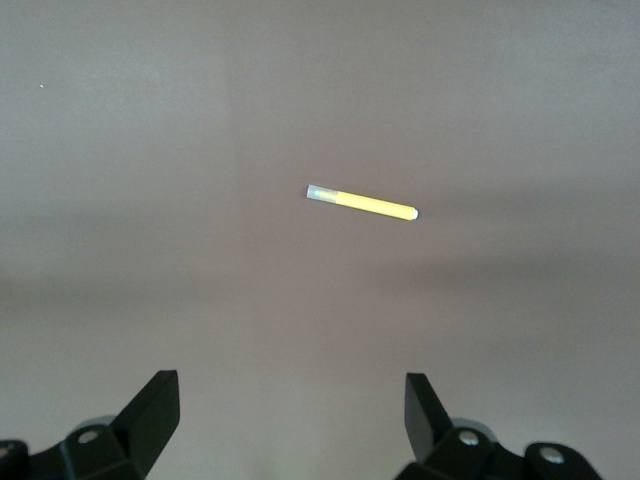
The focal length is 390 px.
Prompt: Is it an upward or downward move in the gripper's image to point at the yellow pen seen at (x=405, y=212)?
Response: up

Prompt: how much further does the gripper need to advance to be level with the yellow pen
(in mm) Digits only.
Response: 303

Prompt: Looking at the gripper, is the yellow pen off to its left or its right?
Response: right

